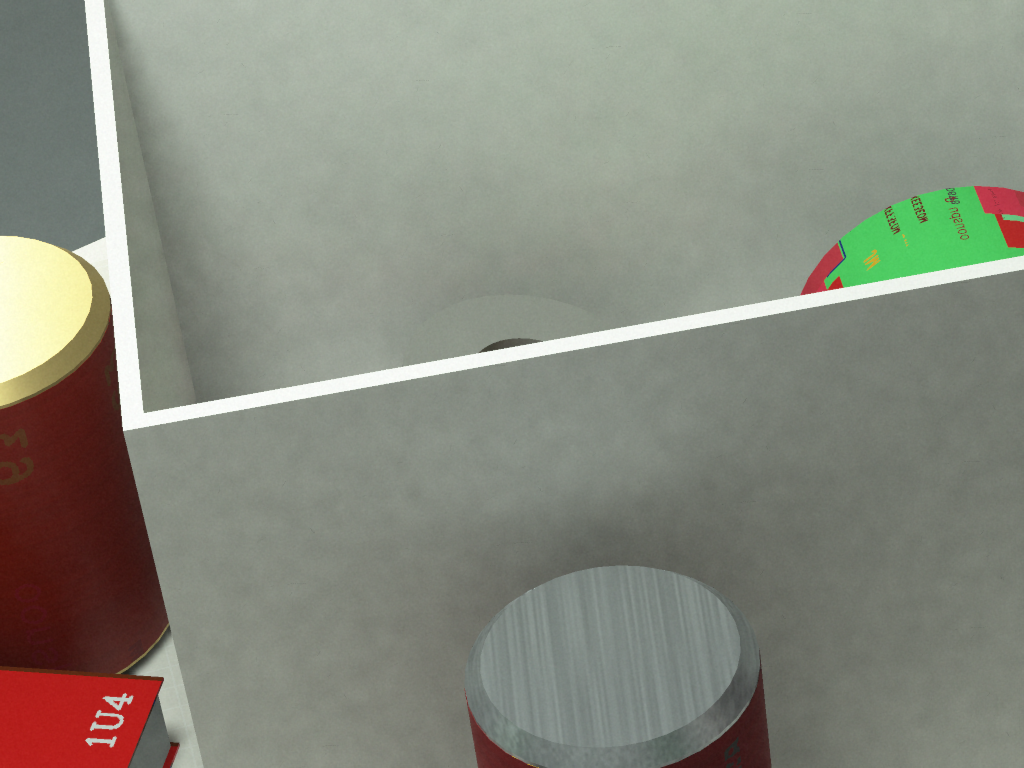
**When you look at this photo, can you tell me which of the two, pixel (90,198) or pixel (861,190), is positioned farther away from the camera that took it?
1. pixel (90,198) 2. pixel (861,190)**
1

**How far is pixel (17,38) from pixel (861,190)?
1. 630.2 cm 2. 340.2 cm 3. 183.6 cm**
3

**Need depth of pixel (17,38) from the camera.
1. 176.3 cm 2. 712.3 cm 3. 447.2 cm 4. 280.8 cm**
4

